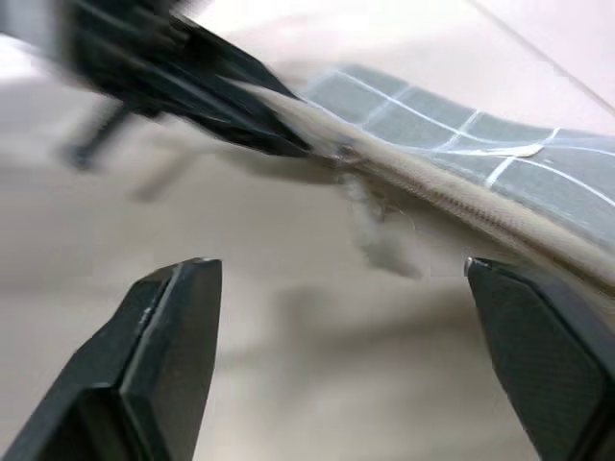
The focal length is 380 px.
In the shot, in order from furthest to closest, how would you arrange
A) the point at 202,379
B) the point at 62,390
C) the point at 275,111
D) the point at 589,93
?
the point at 589,93
the point at 275,111
the point at 202,379
the point at 62,390

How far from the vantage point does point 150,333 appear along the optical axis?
0.061 metres

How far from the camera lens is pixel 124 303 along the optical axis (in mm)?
68

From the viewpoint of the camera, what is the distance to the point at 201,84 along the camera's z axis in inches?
5.78

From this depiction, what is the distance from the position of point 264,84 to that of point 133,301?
4.20 inches

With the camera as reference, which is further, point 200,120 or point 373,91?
point 373,91

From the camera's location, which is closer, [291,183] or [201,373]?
[201,373]

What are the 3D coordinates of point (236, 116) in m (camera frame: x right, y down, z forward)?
(-0.025, -0.044, 0.146)

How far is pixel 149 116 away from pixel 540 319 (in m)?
0.152

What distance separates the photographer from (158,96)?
147 millimetres

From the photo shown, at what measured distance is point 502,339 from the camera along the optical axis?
84 millimetres

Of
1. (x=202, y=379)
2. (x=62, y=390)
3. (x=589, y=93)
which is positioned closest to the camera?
(x=62, y=390)

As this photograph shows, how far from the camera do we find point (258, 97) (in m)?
0.145

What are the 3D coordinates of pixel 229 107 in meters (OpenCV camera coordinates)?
(-0.028, -0.048, 0.147)

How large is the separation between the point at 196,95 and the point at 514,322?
13.0cm

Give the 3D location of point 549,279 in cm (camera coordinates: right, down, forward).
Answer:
(4.9, 1.0, 7.4)

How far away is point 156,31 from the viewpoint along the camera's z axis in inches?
5.31

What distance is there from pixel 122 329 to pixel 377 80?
0.203 m

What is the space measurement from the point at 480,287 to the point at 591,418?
1.50 inches

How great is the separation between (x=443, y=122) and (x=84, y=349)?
7.05 inches

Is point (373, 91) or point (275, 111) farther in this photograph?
point (373, 91)

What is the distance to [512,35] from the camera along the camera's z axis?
0.815ft

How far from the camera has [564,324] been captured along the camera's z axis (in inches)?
2.53
